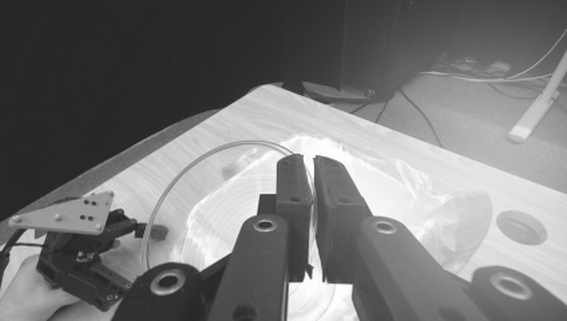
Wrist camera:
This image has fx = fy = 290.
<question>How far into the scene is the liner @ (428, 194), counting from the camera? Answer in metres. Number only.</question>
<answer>0.208</answer>
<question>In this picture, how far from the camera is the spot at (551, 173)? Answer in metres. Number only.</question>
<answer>1.191</answer>
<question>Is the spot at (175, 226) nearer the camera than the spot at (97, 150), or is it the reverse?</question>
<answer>spot at (175, 226)</answer>
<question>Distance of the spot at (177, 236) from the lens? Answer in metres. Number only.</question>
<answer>0.415</answer>
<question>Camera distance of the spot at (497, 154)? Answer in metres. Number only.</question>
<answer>1.300</answer>
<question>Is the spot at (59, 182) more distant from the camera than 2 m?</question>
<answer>No.</answer>
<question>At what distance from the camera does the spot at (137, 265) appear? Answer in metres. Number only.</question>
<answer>0.388</answer>
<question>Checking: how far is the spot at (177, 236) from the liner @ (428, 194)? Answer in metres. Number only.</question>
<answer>0.339</answer>
